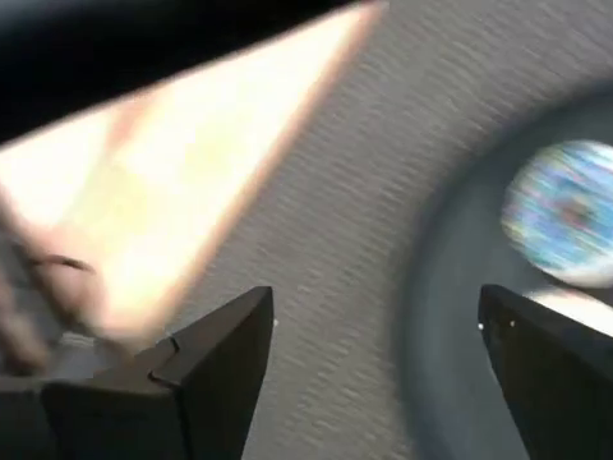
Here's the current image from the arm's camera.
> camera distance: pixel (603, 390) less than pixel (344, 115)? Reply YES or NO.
YES
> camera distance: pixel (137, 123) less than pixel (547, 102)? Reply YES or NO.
NO
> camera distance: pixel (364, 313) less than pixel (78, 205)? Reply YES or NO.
YES
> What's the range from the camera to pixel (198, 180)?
260 mm
